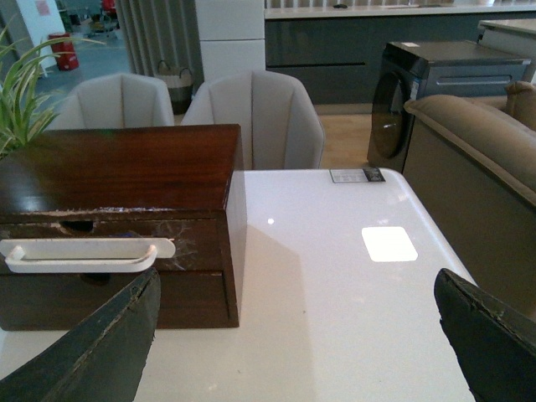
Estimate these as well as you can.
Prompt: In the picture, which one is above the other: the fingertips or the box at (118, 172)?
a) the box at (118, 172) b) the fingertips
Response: a

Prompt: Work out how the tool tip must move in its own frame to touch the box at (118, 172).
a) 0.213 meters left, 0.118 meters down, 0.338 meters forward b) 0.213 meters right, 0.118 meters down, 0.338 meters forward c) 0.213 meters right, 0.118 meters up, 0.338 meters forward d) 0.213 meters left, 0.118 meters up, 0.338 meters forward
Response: a

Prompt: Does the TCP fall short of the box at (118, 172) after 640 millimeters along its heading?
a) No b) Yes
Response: a

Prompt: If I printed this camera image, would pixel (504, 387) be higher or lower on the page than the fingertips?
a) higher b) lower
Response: b

